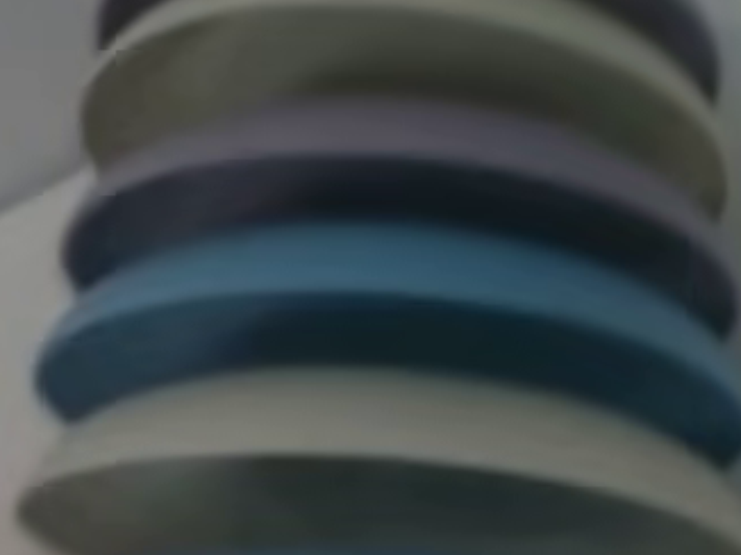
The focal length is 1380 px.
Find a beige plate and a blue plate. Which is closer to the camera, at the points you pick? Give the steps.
Beige plate: pixel (257, 39), depth ≈ 37.0 cm
Blue plate: pixel (332, 292), depth ≈ 30.5 cm
Depths: 30.5 < 37.0
Answer: blue plate
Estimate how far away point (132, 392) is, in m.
0.341
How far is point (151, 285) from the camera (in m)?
0.320
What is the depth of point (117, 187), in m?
0.350
